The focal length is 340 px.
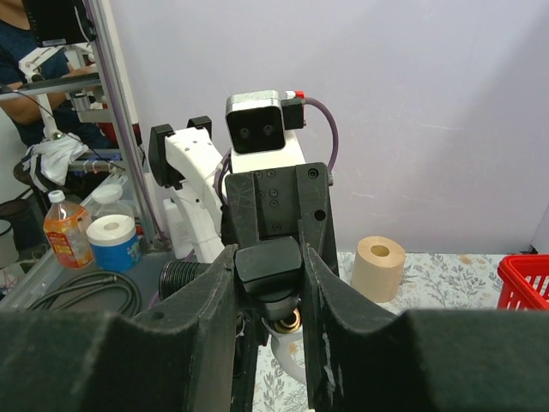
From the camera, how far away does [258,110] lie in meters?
0.242

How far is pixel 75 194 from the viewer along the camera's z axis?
135.3 cm

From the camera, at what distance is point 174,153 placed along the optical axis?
0.499 metres

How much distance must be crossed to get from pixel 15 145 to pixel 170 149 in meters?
2.065

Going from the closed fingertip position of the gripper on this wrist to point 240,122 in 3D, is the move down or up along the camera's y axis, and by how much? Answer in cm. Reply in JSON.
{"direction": "up", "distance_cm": 8.4}

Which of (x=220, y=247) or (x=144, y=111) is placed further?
(x=144, y=111)

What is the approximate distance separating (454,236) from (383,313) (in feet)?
3.176

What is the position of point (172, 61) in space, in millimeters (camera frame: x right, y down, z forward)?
(-220, -320, 723)

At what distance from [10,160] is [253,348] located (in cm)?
215.4

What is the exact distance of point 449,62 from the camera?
693 millimetres

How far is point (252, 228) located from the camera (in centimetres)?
22.8

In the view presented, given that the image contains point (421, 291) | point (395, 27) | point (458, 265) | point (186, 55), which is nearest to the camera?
point (395, 27)

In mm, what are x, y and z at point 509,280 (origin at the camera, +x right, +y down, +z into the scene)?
(342, 103, 486)

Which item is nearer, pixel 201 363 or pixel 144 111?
pixel 201 363

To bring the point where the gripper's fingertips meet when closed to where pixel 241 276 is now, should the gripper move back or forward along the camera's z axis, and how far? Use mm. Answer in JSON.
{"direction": "back", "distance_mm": 30}

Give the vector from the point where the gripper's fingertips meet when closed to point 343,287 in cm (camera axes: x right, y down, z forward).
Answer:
(2.1, 0.3, -5.4)

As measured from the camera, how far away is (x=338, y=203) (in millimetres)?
885

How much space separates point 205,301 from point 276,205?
17.3 cm

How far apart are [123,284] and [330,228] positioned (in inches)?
27.74

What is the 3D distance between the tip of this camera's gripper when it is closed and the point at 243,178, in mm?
106

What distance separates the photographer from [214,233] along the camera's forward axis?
585mm

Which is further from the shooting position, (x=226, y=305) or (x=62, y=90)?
(x=62, y=90)

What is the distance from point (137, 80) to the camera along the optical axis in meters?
0.748

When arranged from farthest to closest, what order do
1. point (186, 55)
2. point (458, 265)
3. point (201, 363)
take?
point (458, 265), point (186, 55), point (201, 363)

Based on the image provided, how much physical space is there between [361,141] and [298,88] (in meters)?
0.191

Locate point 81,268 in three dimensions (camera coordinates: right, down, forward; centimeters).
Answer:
(-48.9, 14.8, 84.7)

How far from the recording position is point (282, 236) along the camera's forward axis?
25.4 cm
